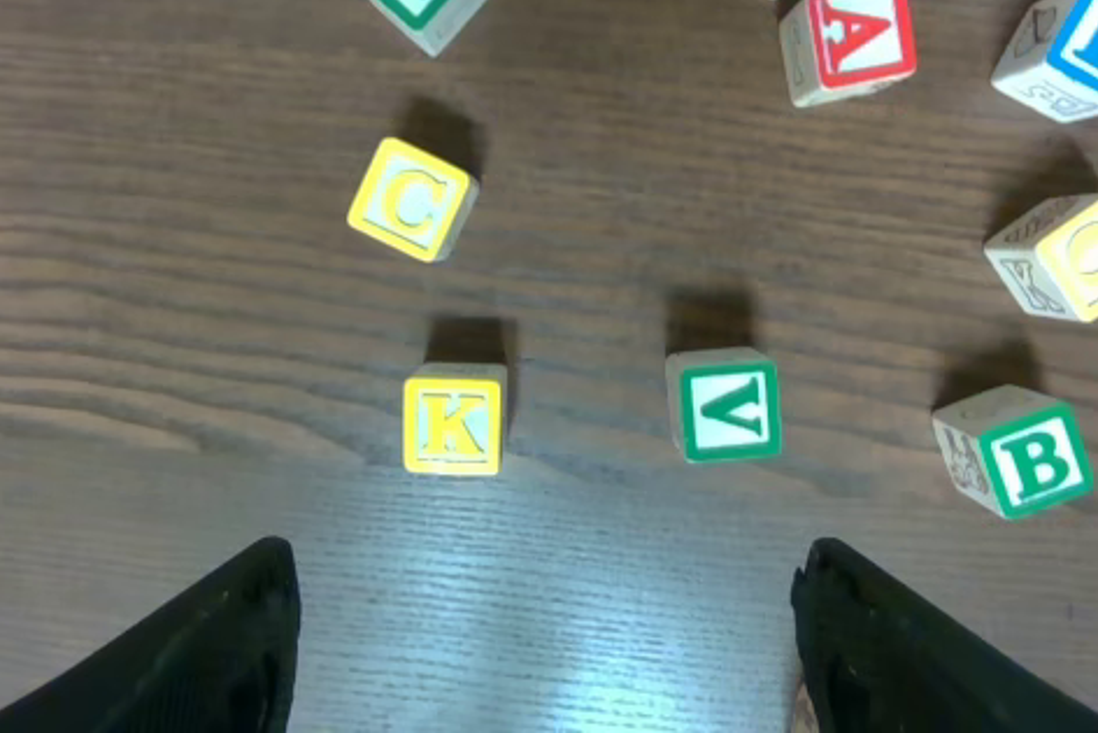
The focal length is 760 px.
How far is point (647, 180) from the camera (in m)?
0.257
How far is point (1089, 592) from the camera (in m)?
0.266
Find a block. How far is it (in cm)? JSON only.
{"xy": [1089, 45], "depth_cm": 22.0}
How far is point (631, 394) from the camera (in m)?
0.264
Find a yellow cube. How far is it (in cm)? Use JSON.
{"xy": [419, 194], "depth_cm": 23.0}
